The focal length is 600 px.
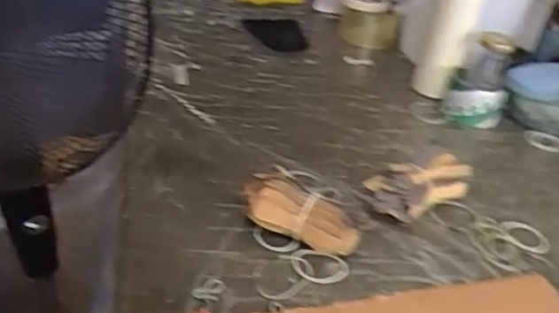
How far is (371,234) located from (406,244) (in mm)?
38

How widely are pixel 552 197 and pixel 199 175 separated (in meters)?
0.44

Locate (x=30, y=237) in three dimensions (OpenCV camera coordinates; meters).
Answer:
(-0.336, 0.109, 0.802)

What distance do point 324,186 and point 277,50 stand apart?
37.5cm

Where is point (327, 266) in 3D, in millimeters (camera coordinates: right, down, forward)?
(48, 110, 595)

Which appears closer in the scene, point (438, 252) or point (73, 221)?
point (438, 252)

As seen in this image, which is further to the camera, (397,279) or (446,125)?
(446,125)

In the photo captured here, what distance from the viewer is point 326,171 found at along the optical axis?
730 mm

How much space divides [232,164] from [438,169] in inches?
9.42

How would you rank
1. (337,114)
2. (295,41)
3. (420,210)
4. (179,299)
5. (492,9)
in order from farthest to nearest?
1. (295,41)
2. (492,9)
3. (337,114)
4. (420,210)
5. (179,299)

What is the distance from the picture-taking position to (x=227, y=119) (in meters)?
0.79

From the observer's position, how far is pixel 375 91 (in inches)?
35.82

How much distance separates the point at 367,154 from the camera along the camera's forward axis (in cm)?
78.1

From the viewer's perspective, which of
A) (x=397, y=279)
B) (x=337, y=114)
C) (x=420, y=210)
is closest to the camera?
(x=397, y=279)

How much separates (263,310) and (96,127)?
1.524 ft

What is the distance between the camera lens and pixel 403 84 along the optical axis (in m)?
0.94

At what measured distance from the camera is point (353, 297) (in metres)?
0.56

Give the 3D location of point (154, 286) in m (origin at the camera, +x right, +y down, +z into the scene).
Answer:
(-0.113, 0.118, 0.538)

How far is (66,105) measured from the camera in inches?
33.38

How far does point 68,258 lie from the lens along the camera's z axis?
896 mm

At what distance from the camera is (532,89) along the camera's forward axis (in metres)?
0.83

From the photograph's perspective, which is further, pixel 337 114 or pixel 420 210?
pixel 337 114

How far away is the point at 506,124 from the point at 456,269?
1.166 feet
